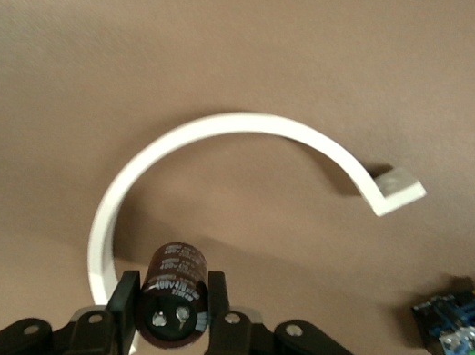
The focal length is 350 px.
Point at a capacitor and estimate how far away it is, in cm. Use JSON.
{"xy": [173, 289], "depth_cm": 14.1}
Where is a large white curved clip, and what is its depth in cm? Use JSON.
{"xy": [237, 128], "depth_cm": 16.9}
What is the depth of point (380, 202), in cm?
16.8
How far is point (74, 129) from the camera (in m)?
0.191
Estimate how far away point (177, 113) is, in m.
0.187
